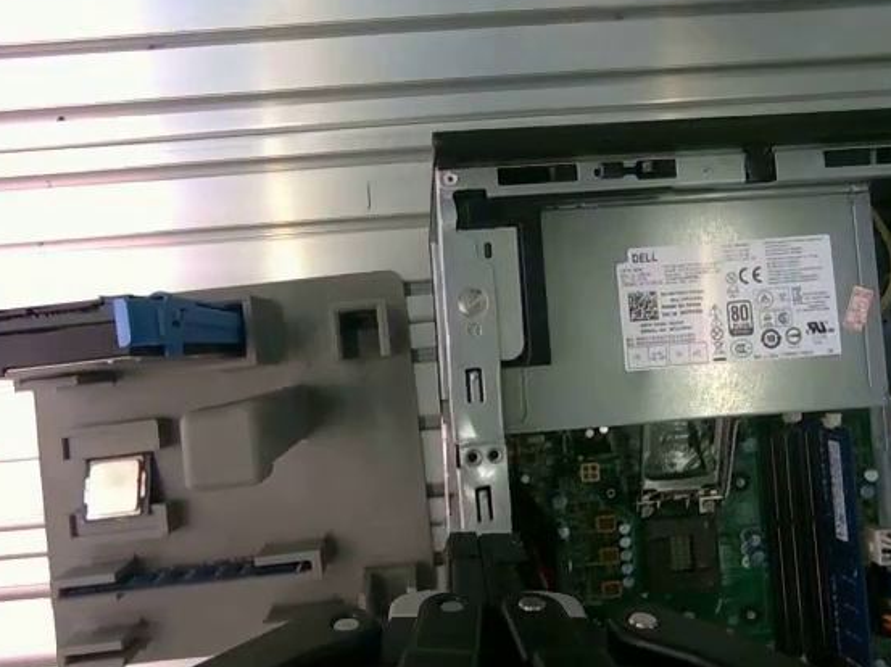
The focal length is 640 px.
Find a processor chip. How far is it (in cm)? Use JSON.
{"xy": [115, 479], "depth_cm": 35.5}
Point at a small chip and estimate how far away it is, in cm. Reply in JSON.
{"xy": [606, 522], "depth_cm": 35.3}
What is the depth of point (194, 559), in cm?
36.2
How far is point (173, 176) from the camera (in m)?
0.380
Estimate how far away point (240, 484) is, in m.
0.229
